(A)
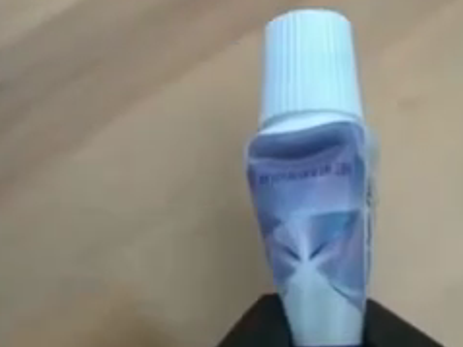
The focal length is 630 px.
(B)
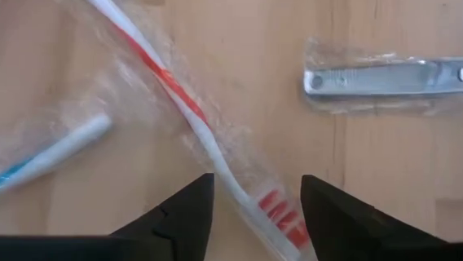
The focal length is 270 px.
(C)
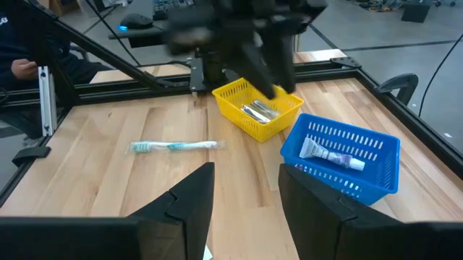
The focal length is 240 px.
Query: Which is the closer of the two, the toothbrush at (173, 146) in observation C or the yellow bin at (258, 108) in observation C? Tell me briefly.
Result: The toothbrush sits closer.
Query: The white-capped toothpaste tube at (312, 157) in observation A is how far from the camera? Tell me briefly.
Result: Around 3.7 inches.
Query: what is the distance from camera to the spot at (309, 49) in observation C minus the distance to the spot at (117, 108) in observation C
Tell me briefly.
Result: The gap is 83.0 inches.
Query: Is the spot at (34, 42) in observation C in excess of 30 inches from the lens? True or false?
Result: false
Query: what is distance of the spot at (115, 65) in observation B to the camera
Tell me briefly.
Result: 5.0 inches.
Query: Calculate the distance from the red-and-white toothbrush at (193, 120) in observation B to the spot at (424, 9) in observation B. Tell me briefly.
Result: Approximately 5.2 inches.
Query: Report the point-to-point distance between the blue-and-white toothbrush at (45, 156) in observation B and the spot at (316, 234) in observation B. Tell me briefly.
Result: I get 4.5 inches.
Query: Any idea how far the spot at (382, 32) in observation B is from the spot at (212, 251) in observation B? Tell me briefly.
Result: 5.4 inches
